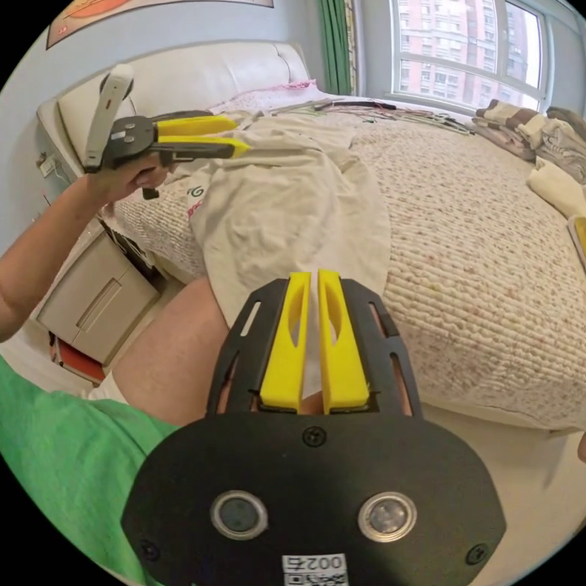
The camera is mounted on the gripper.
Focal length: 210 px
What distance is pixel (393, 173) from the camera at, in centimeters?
35.2

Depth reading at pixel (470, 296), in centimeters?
18.6

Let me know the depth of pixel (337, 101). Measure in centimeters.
99.3

